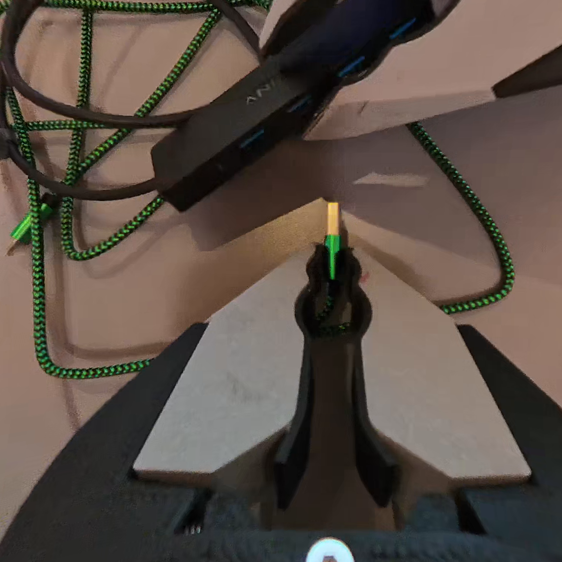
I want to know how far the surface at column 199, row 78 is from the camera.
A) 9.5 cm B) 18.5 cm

B

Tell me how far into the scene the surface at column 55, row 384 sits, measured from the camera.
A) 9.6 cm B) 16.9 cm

B

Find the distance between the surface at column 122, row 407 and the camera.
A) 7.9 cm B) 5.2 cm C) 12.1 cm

A

